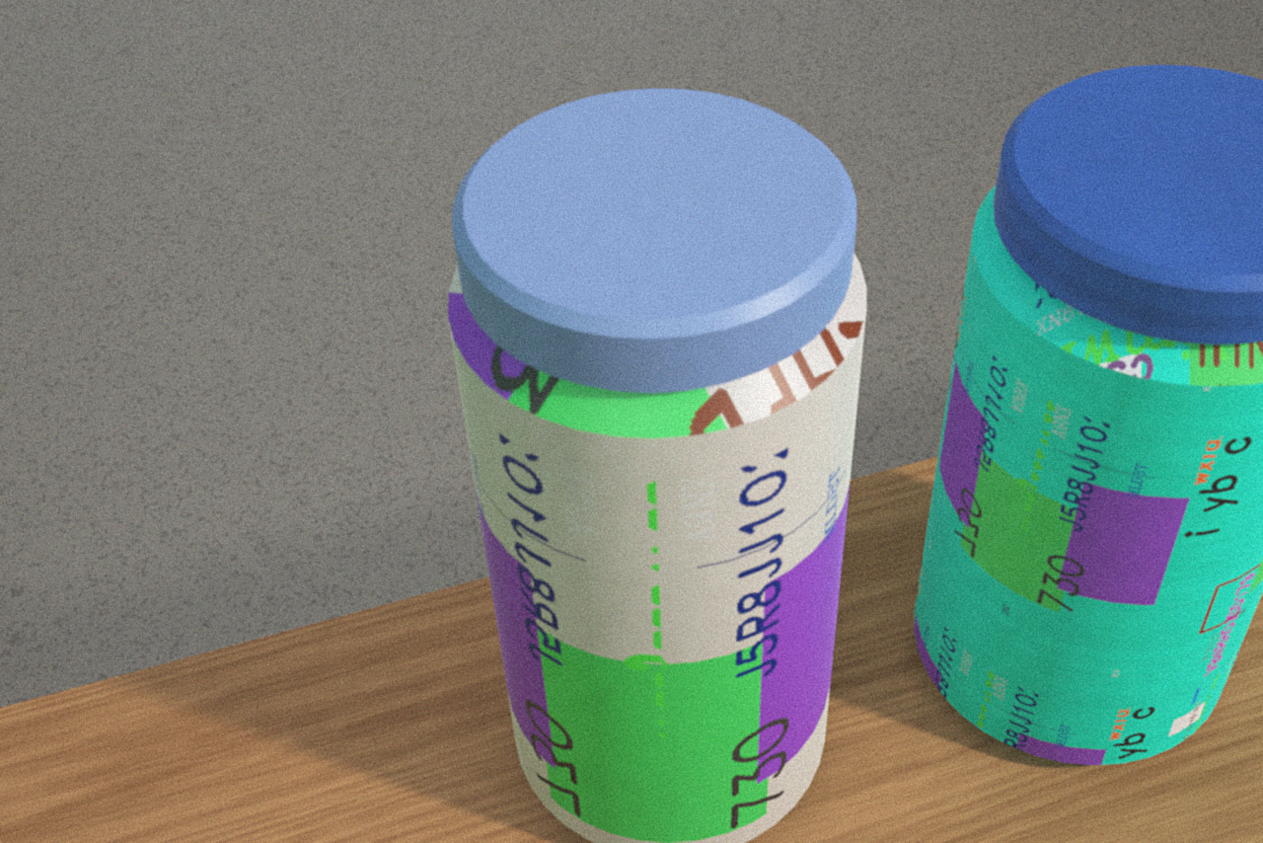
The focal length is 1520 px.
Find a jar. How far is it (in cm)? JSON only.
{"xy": [1104, 421], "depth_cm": 26.7}
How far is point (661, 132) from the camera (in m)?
0.26
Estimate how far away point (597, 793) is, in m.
0.31
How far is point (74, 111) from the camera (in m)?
2.21
